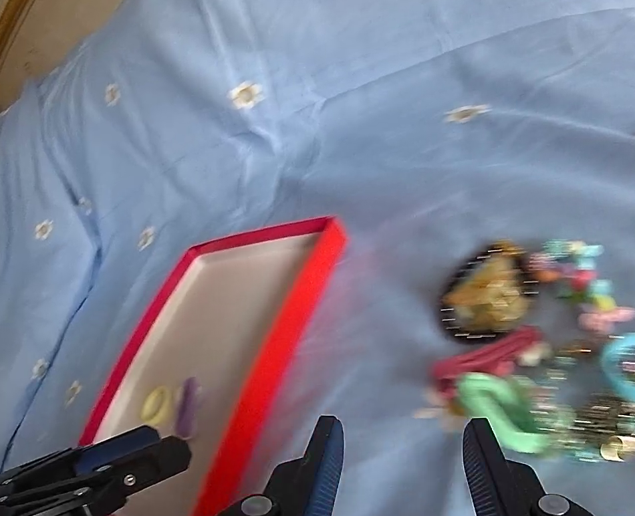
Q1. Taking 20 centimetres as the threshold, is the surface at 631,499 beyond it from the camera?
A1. no

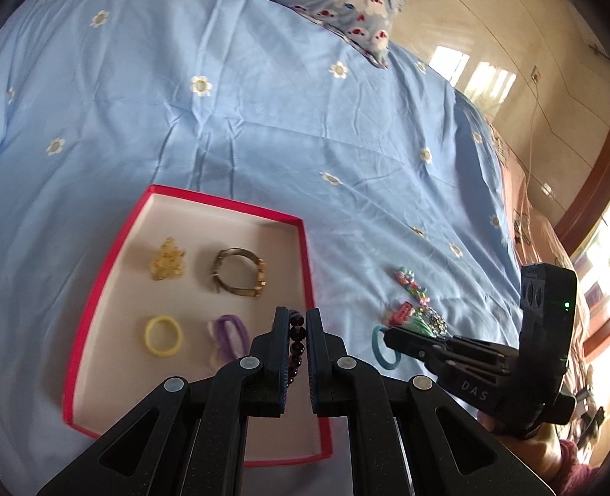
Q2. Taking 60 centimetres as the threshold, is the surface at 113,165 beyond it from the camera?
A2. no

